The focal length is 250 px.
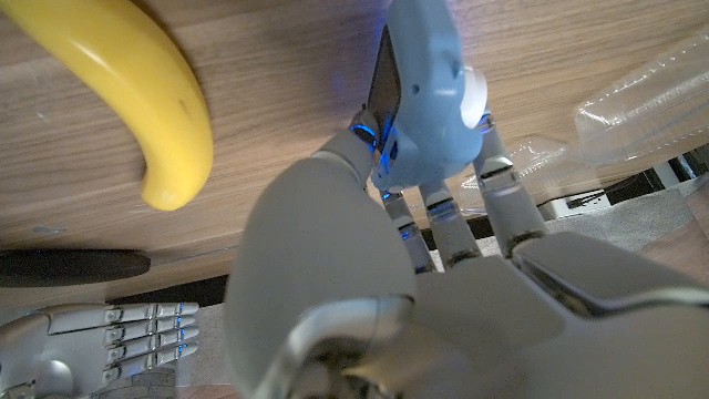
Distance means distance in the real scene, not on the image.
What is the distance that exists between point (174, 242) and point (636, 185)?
40.01 inches

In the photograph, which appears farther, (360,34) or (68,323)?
(68,323)

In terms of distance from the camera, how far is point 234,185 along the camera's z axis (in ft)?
0.83

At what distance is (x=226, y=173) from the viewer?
9.07 inches

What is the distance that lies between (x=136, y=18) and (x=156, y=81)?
0.067 ft

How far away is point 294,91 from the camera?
0.16m

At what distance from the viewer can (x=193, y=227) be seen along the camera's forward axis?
331 millimetres

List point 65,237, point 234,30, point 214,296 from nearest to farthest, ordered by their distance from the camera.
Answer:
point 234,30, point 65,237, point 214,296

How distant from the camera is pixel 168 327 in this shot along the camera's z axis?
1.130 feet

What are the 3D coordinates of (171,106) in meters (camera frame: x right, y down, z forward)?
(-0.086, -0.045, 0.114)

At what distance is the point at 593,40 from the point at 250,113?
0.24m

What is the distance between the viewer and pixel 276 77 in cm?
14.7

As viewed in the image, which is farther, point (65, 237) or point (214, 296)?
point (214, 296)

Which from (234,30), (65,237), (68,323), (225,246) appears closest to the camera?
(234,30)

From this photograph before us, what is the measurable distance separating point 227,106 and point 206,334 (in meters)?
0.64

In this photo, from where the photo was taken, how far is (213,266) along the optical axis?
1.867 ft

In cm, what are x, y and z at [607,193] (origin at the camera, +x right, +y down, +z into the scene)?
(63.3, -4.3, 61.6)

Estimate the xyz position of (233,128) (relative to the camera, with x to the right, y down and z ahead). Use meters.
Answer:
(-0.089, -0.056, 0.179)

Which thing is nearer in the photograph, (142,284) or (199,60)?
(199,60)

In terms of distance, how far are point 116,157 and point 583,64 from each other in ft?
1.18

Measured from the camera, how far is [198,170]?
0.522 feet

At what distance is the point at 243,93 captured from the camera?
15.4 cm

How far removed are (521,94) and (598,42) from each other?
0.05 m
